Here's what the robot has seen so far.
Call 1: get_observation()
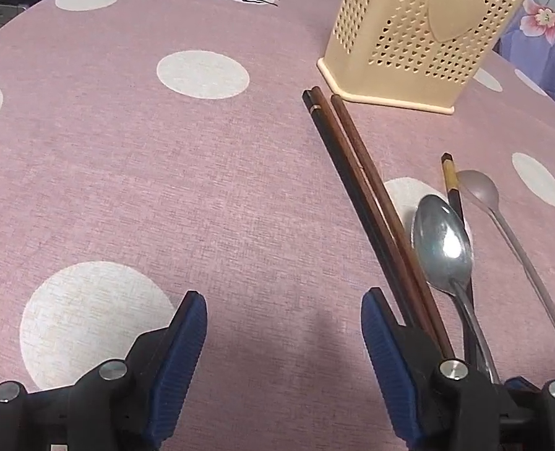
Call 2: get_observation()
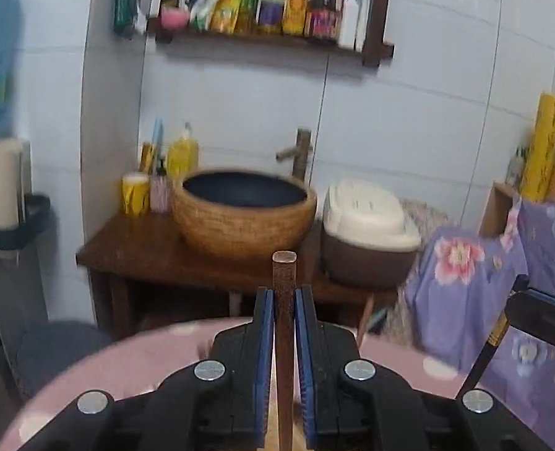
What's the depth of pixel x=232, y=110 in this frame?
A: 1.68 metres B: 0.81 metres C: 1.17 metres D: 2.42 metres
C
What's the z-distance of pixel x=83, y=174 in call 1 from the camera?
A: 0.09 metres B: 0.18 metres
B
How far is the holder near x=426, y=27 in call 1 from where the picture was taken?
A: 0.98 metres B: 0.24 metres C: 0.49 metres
B
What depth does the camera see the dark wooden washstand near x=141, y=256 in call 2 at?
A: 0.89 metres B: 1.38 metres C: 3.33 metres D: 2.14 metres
A
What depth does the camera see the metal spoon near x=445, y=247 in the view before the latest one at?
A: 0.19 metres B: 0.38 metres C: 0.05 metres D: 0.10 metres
A
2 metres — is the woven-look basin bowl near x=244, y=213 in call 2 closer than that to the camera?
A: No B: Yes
B
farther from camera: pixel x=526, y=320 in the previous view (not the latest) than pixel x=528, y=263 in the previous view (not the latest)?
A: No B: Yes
A
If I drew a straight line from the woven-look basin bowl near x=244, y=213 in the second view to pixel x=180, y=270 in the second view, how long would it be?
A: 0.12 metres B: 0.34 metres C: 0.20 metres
C
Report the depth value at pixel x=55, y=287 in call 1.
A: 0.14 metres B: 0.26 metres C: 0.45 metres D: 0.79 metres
A
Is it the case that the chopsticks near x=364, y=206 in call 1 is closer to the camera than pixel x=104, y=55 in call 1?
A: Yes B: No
A
